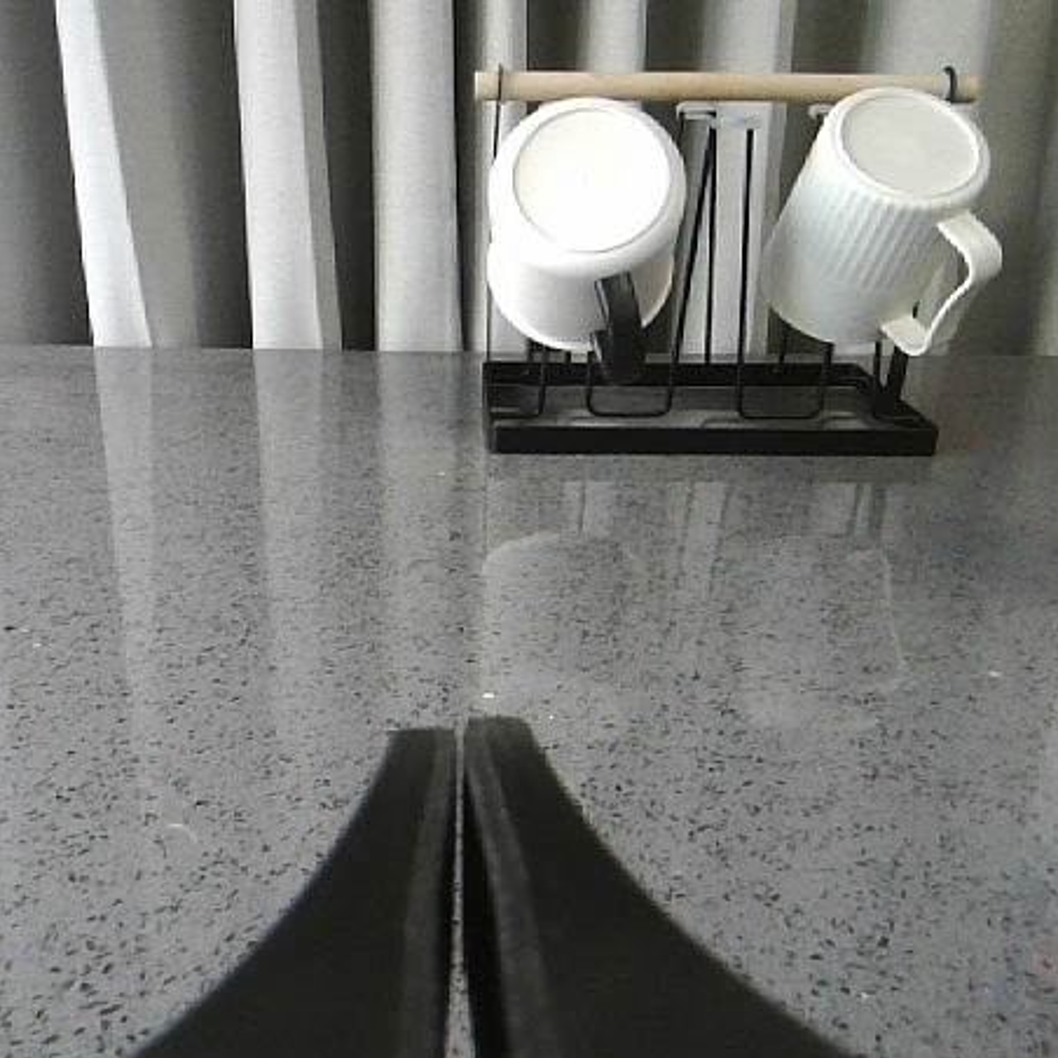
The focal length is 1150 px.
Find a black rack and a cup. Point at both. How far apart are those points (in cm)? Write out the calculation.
Black rack: pixel (553, 399), depth ≈ 65.5 cm
Cup: pixel (895, 169), depth ≈ 50.6 cm
Offset across the image ≈ 16.3 cm
Depth offset = 65.5 − 50.6 = 14.9 cm
Total distance = √(offset across the image² + depth offset²) = √(16.3² + 14.9²) = 22.1 cm
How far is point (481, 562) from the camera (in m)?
0.449
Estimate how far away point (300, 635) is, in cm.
39.3
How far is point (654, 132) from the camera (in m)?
0.506
